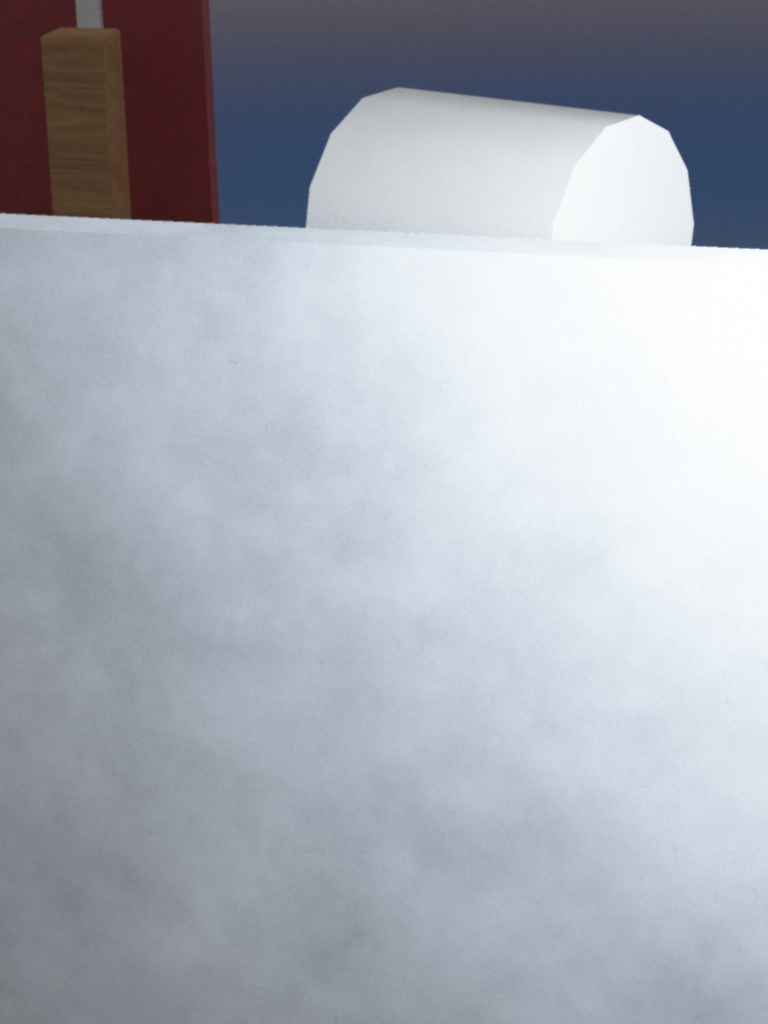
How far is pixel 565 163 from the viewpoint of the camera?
3.344 feet

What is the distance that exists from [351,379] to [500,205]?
14.2 centimetres

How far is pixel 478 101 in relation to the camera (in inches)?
42.59

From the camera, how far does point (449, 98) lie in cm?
108.9

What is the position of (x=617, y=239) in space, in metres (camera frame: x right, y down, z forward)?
(0.092, -0.107, 1.051)

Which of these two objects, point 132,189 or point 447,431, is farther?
point 132,189

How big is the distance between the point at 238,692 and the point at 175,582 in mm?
47

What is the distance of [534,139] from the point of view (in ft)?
3.403

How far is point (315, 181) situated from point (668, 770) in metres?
0.296

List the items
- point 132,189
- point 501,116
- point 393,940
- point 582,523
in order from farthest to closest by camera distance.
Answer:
point 132,189 → point 501,116 → point 393,940 → point 582,523

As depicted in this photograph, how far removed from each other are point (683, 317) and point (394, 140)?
228mm

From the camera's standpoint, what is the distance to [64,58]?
13.459ft

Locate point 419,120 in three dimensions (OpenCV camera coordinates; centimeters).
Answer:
(1.4, -15.7, 107.1)

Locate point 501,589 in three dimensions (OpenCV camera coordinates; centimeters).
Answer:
(4.1, 2.7, 92.9)

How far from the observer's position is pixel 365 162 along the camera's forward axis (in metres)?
1.069

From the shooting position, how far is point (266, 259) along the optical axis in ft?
2.994

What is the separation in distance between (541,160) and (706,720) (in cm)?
23.7

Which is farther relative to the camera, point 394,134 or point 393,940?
point 394,134

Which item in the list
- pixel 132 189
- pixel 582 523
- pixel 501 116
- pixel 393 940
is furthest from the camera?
pixel 132 189

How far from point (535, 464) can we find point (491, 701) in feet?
0.300

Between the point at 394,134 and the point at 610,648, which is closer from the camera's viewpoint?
the point at 610,648

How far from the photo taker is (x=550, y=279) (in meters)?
0.885

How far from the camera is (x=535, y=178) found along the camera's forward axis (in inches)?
40.30
